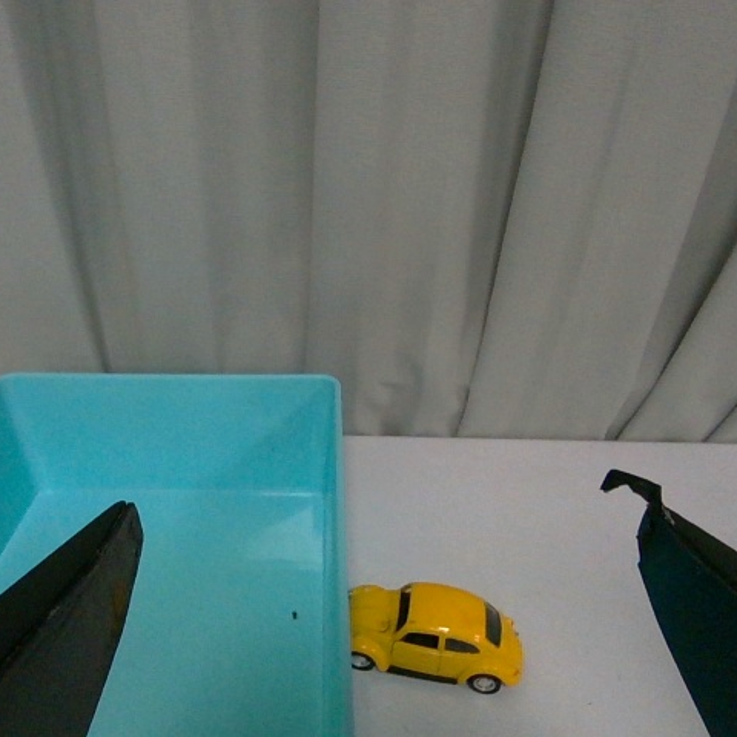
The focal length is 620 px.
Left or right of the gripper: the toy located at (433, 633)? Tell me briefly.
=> Confirmed: right.
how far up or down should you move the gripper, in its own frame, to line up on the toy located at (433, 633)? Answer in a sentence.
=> You'd move 0.216 m down.
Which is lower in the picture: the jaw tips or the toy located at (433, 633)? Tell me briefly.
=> In the picture, the toy located at (433, 633) appears lower than the jaw tips.
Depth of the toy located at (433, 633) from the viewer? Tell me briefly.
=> 0.331 m, roughly.
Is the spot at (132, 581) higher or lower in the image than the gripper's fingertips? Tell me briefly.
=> In the image, the spot at (132, 581) appears lower than the gripper's fingertips.
